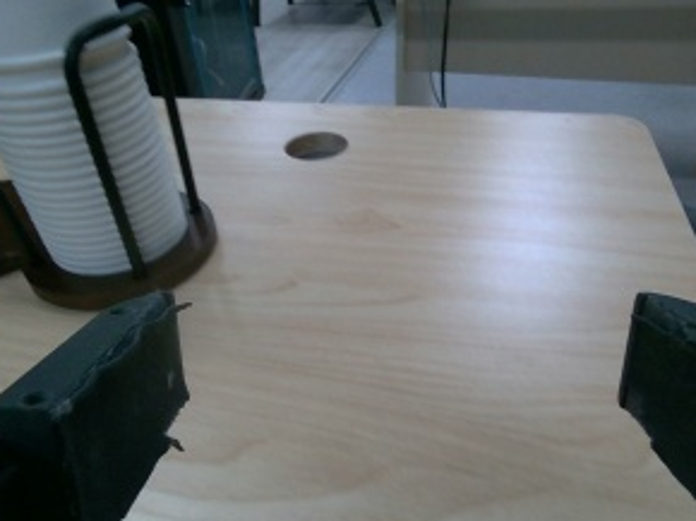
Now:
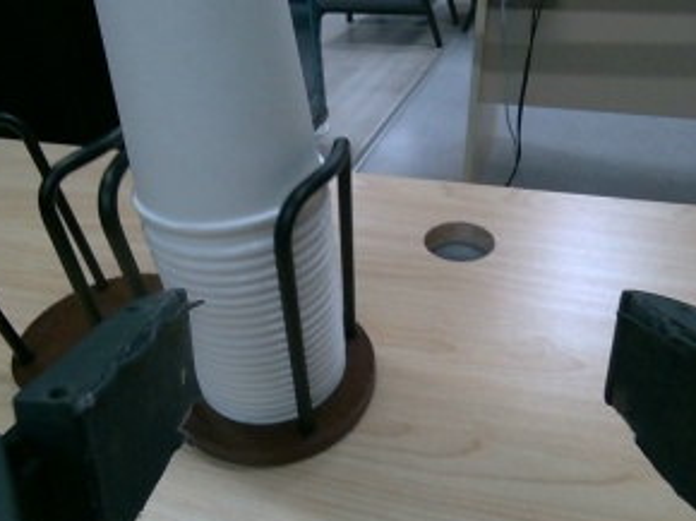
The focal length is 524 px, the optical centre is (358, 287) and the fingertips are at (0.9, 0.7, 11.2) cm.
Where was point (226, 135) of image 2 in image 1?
out of view
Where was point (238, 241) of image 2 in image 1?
[36, 77]
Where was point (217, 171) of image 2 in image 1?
[3, 8]
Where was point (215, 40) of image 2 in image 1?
out of view
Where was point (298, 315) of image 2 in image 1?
[107, 160]
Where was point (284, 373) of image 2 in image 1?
[107, 219]
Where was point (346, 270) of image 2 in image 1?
[178, 140]
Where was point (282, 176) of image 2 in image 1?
[67, 18]
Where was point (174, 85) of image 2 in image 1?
out of view
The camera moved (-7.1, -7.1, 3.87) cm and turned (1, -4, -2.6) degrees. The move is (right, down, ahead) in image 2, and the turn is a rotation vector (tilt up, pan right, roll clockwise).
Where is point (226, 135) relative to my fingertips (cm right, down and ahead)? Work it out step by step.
In image 1: out of view, so can't triangulate
Depth ≈ 16.3 cm
Right of the camera = (x - centre x) · depth / focal length = (226 - 358) · 16.3 / 524 = -4.1 cm
Down from the camera = (y - centre y) · depth / focal length = (135 - 287) · 16.3 / 524 = -4.7 cm
From the fingertips = (right, down, depth) - fingertips = (-4.1, -4.7, 16.3) - (0.9, 0.7, 11.2) = (-5.0, -5.4, 5.1) cm
Between the fingers? no
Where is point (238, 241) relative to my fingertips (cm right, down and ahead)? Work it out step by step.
In image 1: (36, 77)
Lens distortion: small
Without the rotation = (36, 77) rotated by (-1, 4, 2.6) degrees = (95, 82)
Parallax in y = 82 - 241 = -159 px
Pixels from centre = 82 - 287 = -205 px
Depth = (focal length · move down - pixels from centre · move ahead) / parallax = (524 · (-7.1) - (-205) · 3.87) / (-159) = (-3720.4 - (-793.35)) / (-159) = -2927.05 / (-159) = 18.4 cm
Right of the camera = (x - centre x) · depth / focal length = (238 - 358) · 18.4 / 524 = -4.2 cm
Down from the camera = (y - centre y) · depth / focal length = (241 - 287) · 18.4 / 524 = -1.6 cm
From the fingertips = (right, down, depth) - fingertips = (-4.2, -1.6, 18.4) - (0.9, 0.7, 11.2) = (-5.1, -2.3, 7.2) cm
Between the fingers? no
